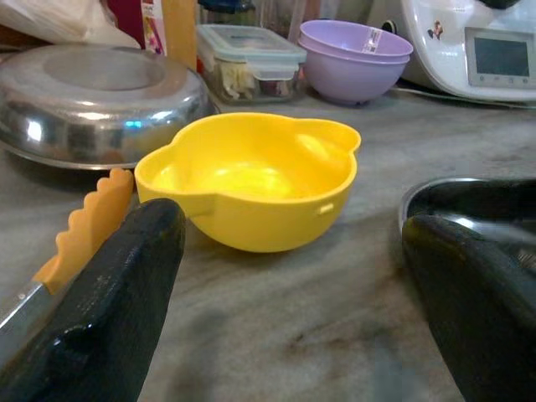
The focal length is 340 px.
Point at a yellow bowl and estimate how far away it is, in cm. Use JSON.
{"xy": [261, 180], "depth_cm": 24.6}
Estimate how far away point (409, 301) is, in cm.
17.5
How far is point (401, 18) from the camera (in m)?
0.477
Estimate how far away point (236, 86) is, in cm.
36.9
